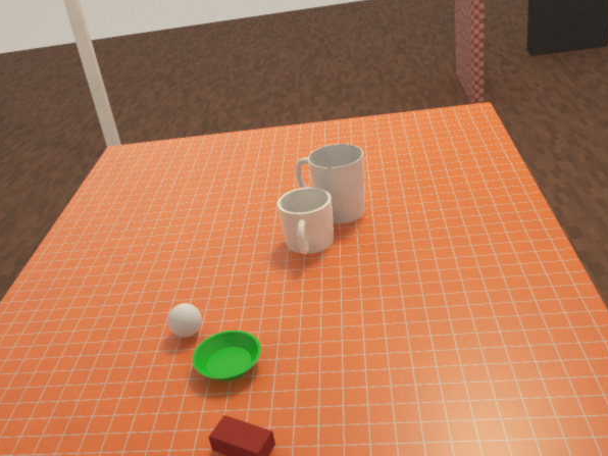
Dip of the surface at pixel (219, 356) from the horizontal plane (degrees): 1
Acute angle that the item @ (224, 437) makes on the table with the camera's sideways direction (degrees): 26
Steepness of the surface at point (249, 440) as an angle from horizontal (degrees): 0
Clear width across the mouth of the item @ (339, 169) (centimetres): 8.3
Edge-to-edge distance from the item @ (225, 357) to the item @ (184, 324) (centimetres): 2.8
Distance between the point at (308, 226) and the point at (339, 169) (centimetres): 10.4
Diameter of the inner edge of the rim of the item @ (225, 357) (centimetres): 7.7
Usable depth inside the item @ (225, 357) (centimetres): 1.5
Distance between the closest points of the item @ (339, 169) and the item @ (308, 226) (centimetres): 1.1
